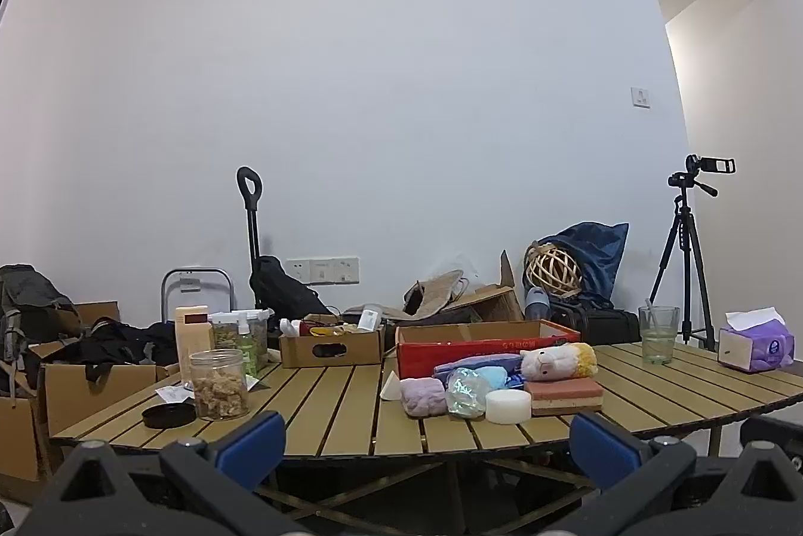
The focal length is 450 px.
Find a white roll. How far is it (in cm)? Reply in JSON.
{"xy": [508, 406], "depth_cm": 53.8}
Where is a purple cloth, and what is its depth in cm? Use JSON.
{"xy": [511, 363], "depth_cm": 68.2}
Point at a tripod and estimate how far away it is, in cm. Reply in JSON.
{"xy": [683, 225], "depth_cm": 130.5}
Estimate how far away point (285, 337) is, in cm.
90.6
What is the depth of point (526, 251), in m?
1.556
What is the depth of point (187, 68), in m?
1.392
